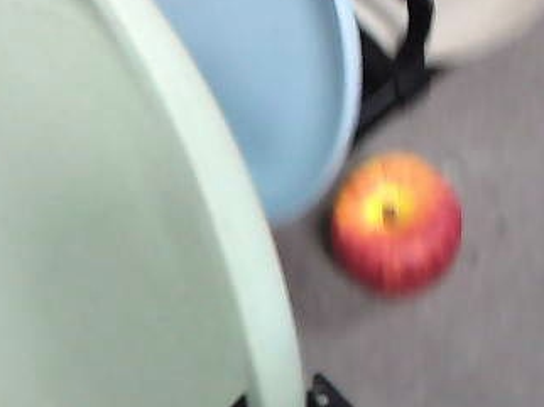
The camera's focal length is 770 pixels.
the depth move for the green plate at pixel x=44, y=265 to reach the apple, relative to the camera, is farther
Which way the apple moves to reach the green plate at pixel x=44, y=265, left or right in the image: left.
